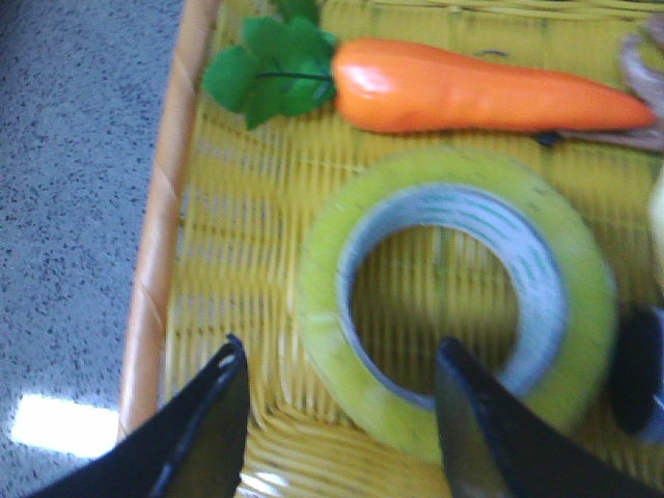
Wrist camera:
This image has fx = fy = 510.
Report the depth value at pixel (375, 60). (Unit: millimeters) Depth: 225 millimeters.
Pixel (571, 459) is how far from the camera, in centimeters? Around 7.0 centimeters.
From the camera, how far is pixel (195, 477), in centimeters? I'd estimate 7.6 centimeters.
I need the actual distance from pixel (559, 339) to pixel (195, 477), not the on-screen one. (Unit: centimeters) It's about 14.3 centimeters.
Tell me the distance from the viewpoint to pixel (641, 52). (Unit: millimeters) Estimated at 237 millimeters.
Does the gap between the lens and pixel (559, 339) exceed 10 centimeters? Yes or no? yes
